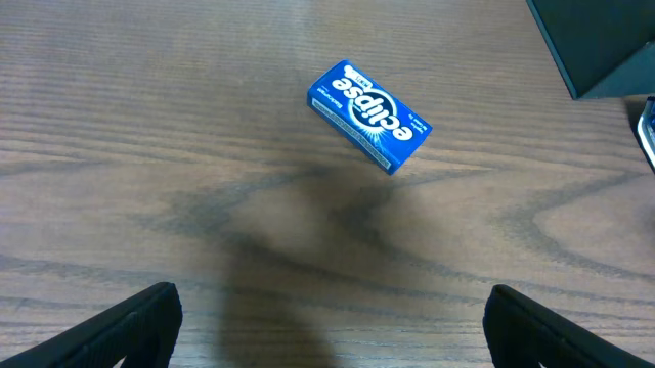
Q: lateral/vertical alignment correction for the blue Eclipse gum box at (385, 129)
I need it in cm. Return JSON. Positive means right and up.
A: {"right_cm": 3.5, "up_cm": 1.2}
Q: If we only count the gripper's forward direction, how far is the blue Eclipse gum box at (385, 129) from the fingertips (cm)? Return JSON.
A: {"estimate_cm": 13.0}
